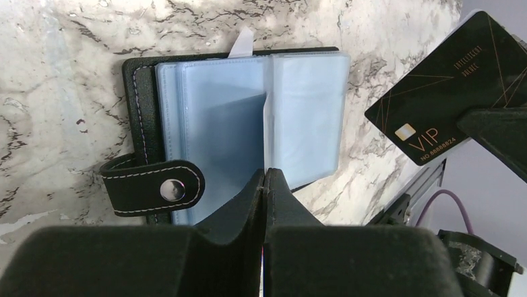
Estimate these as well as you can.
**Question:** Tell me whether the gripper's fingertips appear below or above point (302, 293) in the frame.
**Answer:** above

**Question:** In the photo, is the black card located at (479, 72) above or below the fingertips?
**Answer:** above

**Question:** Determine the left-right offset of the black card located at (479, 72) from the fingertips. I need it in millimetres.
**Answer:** 114 mm right

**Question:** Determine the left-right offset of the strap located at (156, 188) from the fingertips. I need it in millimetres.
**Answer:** 45 mm left

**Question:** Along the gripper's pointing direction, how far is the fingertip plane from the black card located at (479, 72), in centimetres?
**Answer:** 4.5 cm

